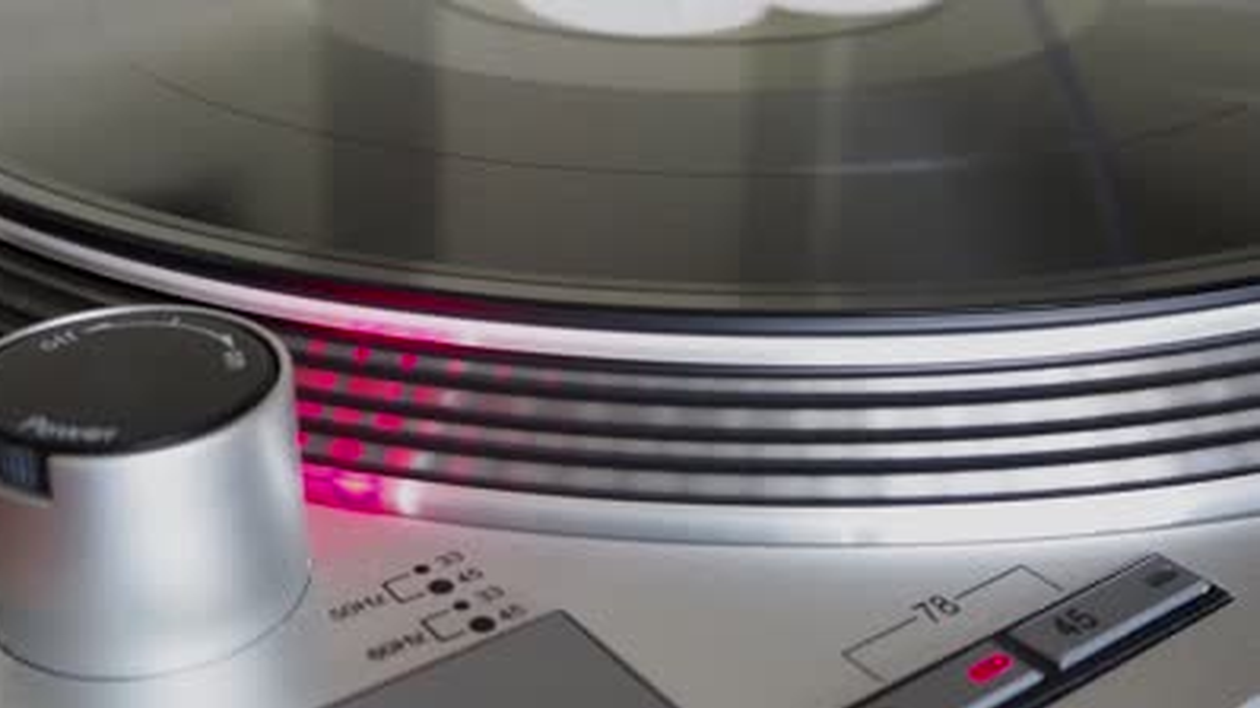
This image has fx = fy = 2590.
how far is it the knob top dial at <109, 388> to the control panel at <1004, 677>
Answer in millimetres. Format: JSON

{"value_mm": 76}

